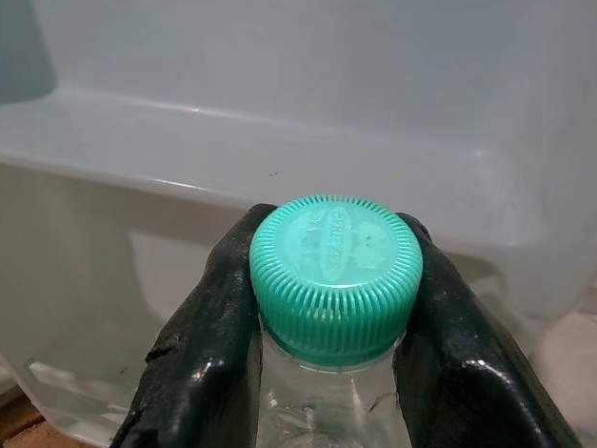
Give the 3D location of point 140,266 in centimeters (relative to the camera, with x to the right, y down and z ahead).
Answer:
(-13.5, 3.6, 33.0)

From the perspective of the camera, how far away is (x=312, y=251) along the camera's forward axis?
7.2cm

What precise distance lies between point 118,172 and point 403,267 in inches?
6.26

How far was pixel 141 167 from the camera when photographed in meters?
0.187

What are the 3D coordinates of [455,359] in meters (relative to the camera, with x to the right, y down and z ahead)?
(0.024, 0.021, 0.059)

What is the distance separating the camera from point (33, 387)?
34.4 centimetres

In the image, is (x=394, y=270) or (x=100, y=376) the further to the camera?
(x=100, y=376)

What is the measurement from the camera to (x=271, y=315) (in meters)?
0.069

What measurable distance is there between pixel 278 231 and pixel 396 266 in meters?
0.023

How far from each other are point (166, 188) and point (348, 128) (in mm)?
96

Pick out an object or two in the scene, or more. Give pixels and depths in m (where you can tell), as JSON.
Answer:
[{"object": "clear plastic bottle", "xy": [323, 407]}, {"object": "ribbed teal cap", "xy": [335, 272], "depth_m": 0.068}]

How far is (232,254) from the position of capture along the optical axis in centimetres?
7.4

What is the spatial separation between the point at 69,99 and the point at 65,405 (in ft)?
0.982

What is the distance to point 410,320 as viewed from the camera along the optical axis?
0.238 feet

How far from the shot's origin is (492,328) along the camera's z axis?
62 mm

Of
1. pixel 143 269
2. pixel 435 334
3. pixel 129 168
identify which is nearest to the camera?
pixel 435 334

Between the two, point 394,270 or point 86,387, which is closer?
point 394,270

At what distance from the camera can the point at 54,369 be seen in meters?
0.349
